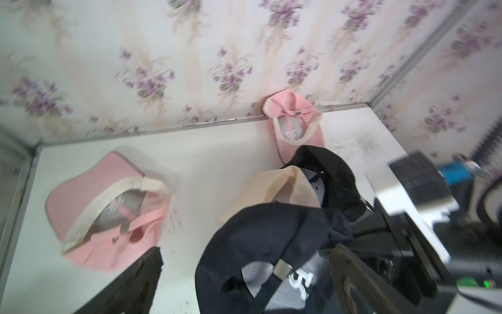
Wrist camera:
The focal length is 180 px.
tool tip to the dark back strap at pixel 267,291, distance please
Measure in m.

The dark back strap at pixel 267,291 is 0.143 meters away.

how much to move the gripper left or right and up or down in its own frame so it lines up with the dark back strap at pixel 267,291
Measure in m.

Aligning the claw with the dark back strap at pixel 267,291 in the gripper's frame takes 0.022 meters right and 0.131 meters down.

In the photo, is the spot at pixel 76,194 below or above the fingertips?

The spot at pixel 76,194 appears above the fingertips in the photo.

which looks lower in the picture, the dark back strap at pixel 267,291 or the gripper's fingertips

In the picture, the dark back strap at pixel 267,291 appears lower than the gripper's fingertips.

